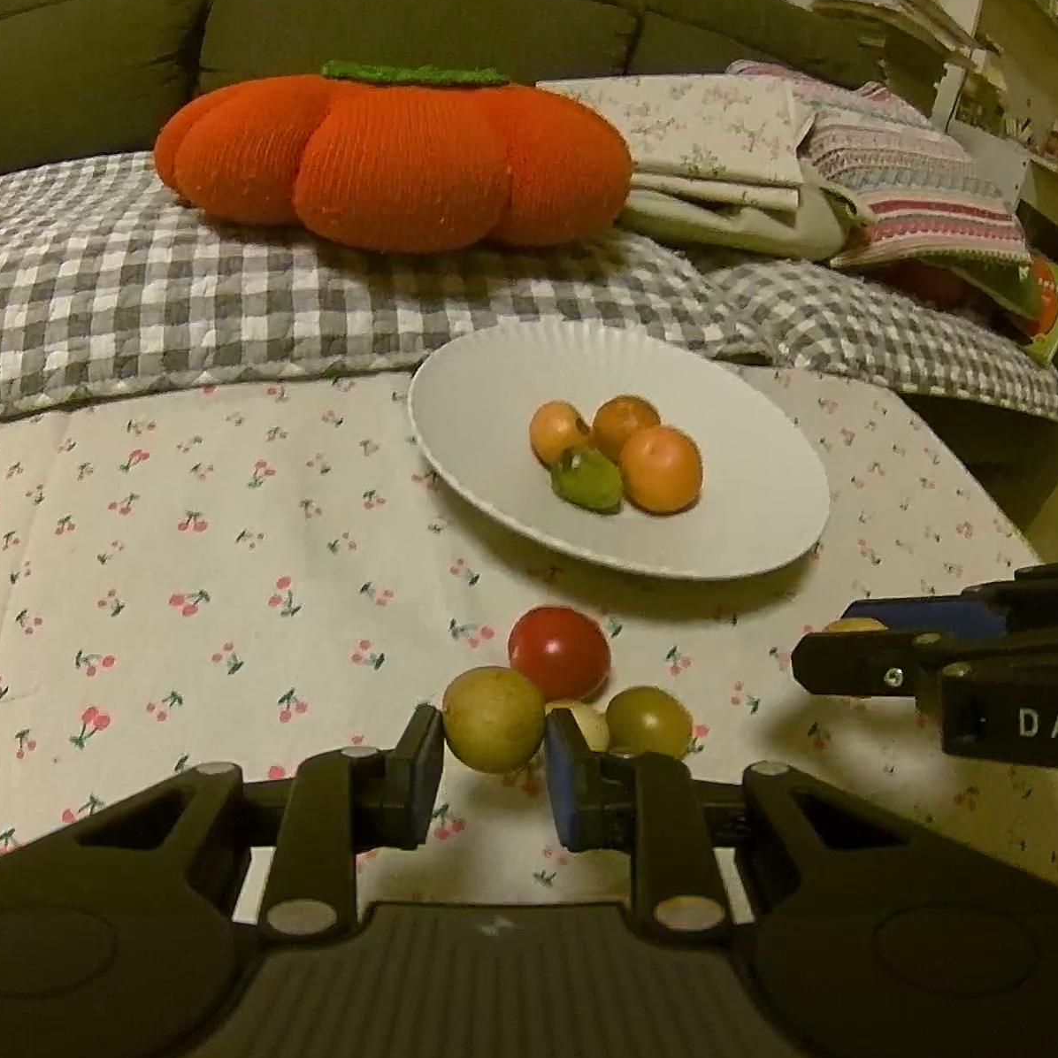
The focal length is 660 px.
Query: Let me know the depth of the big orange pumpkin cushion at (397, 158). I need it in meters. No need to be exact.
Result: About 0.32 m.
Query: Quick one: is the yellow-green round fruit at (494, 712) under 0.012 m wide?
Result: no
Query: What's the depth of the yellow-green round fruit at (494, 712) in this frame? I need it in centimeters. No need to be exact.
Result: Depth: 14 cm.
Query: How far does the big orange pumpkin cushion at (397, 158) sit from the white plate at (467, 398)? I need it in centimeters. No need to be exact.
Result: approx 15 cm
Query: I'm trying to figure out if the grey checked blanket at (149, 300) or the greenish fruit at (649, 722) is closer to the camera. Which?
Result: The greenish fruit is in front.
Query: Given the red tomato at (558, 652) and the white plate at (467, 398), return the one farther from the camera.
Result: The white plate.
